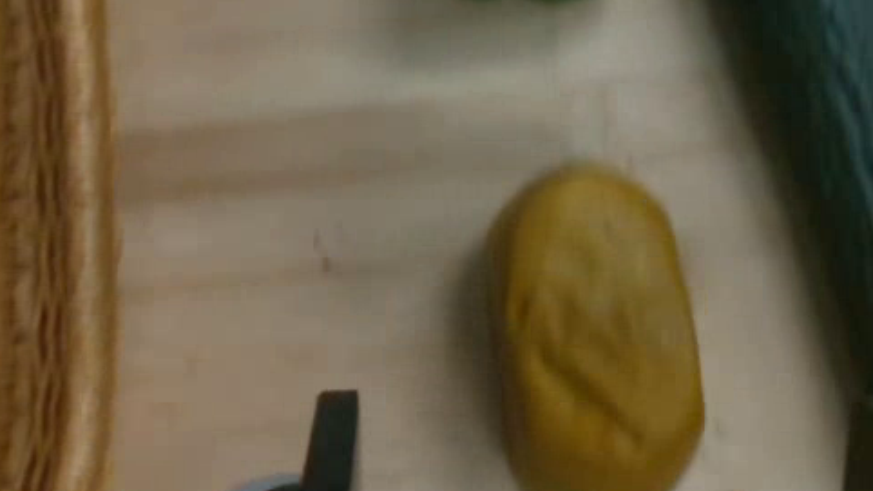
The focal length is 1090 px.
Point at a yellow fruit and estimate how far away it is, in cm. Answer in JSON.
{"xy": [593, 310], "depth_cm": 26.9}
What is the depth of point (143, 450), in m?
0.321
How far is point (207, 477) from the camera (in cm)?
31.7
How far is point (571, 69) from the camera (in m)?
0.330
